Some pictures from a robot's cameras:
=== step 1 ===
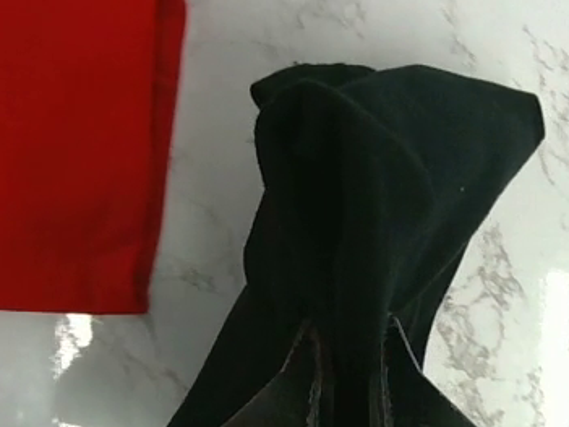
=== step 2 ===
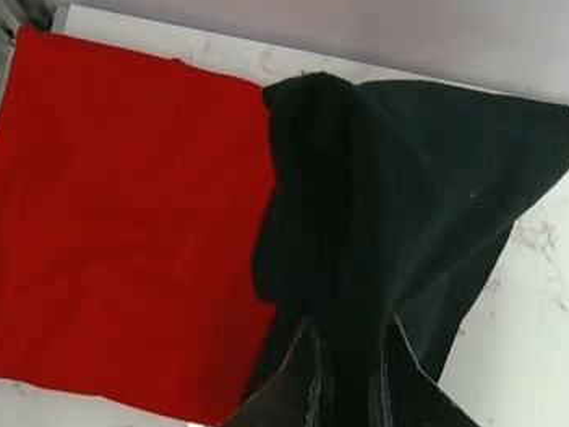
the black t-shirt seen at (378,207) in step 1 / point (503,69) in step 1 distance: 27.1 centimeters
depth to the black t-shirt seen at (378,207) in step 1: 14.3 centimeters
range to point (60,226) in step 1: 30.7 centimeters
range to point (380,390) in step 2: 9.4 centimeters
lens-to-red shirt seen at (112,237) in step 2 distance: 39.0 centimeters
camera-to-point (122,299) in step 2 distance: 38.3 centimeters
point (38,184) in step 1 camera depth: 30.2 centimeters
